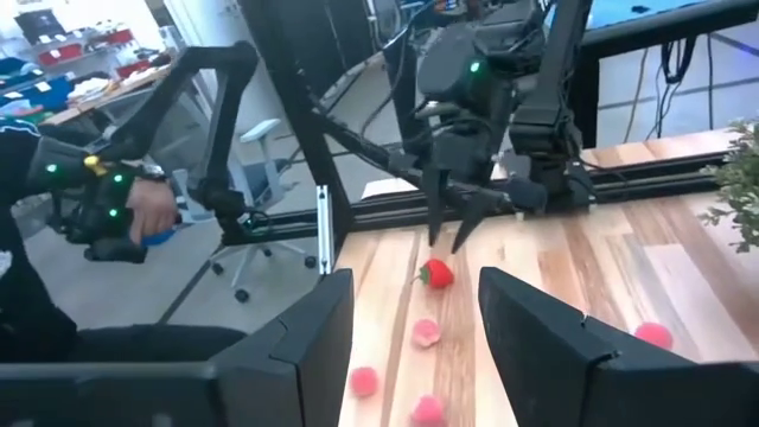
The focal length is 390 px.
Which side of the plant, right or left in the camera view, faces away from the small round pink toy fruit seen at [364, 380]? Answer in JSON.
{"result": "right"}
Suppose the image is mirrored so that its left and right trade places. Is the plant then on the right or left side? Answer in JSON.
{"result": "left"}
